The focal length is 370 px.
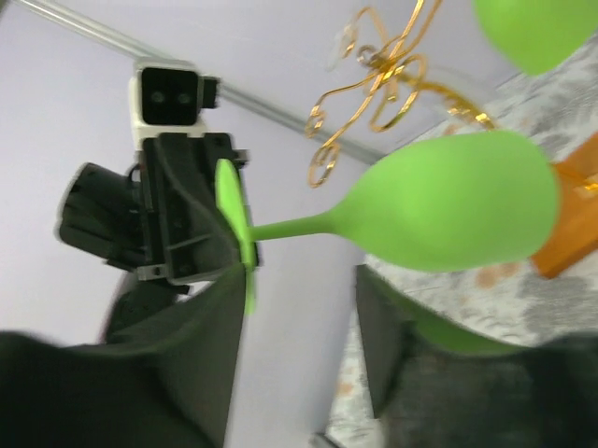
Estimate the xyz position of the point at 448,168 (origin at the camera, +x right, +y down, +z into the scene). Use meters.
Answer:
(0.078, -0.032, 0.195)

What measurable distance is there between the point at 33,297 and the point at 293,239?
1.837 ft

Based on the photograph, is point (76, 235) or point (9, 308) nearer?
point (76, 235)

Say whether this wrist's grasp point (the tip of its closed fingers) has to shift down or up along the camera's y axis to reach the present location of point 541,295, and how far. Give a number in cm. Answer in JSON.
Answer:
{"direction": "down", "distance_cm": 6.6}

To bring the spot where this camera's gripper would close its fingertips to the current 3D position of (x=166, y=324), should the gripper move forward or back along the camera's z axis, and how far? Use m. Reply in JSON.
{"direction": "back", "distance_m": 0.062}

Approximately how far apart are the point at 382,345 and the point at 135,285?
10.62 inches

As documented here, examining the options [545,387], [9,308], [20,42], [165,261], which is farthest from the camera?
[20,42]

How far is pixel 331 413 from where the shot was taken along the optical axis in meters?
0.852

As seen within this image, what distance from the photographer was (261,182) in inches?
36.19

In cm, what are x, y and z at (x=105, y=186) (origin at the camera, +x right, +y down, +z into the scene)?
(-16.1, -3.4, 29.7)

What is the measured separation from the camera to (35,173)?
747 mm

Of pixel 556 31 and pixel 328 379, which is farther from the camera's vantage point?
pixel 328 379

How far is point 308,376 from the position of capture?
0.875 metres

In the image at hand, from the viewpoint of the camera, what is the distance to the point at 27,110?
761 millimetres

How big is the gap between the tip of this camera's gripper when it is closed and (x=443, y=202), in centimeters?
9.0

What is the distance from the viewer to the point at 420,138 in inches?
34.23

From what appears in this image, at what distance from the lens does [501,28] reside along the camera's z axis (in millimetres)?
336

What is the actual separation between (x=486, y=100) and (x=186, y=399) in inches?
30.33

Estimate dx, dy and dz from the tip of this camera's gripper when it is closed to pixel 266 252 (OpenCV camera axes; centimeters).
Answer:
(-8.5, 4.0, 74.2)

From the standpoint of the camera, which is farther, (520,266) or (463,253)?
(520,266)

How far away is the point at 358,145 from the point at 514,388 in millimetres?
1008

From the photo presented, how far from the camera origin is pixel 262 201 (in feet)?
2.987

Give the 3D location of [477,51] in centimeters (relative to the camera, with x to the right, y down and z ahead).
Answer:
(30.7, -30.9, 63.3)

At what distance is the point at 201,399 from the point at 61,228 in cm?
28.4

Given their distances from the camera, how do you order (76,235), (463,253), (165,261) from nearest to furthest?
1. (463,253)
2. (165,261)
3. (76,235)

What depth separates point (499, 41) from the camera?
1.137 ft

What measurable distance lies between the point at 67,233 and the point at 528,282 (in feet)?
1.742
